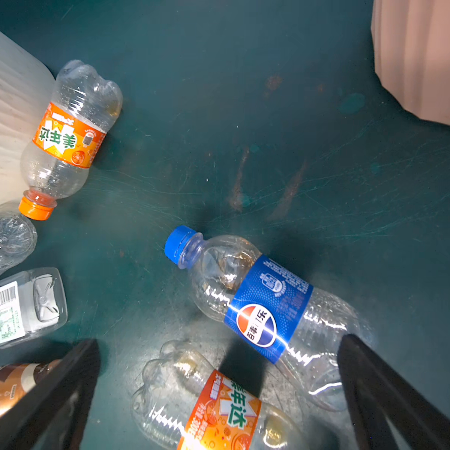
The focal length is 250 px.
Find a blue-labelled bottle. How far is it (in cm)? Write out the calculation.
Location: (291, 319)
Opposite edges: (243, 338), (295, 275)
Span in pixels = √((295 - 243)² + (338 - 275)²) = 82 px
Physical span ≈ 5.3 cm
Distance = focal length × physical span / span in pixels = 250 × 5.3 / 82 = 16.2 cm
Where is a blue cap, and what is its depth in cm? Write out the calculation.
Location: (182, 235)
Opposite edges: (168, 258), (187, 227)
Span in pixels = √((187 - 168)² + (258 - 227)²) = 36 px
Physical span ≈ 2.8 cm
Distance = focal length × physical span / span in pixels = 250 × 2.8 / 36 = 19.4 cm
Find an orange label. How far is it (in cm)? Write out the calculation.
Location: (221, 422)
Opposite edges: (193, 408), (253, 433)
Span in pixels = √((253 - 193)² + (433 - 408)²) = 65 px
Physical span ≈ 4.1 cm
Distance = focal length × physical span / span in pixels = 250 × 4.1 / 65 = 15.8 cm
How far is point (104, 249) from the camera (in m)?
0.278
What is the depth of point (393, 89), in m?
0.185
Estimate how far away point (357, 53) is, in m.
0.211
